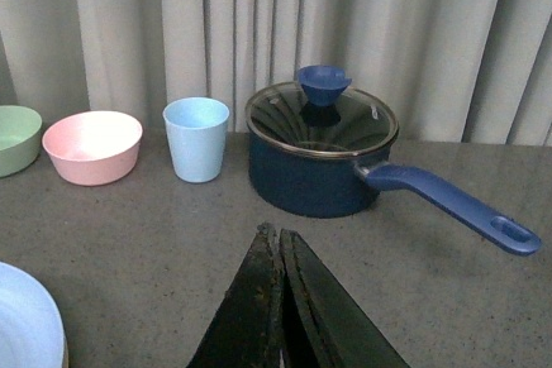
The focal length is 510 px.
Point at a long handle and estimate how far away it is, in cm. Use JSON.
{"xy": [451, 204], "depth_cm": 40.5}
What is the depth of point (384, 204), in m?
0.56
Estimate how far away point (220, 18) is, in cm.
61.0
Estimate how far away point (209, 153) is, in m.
0.57
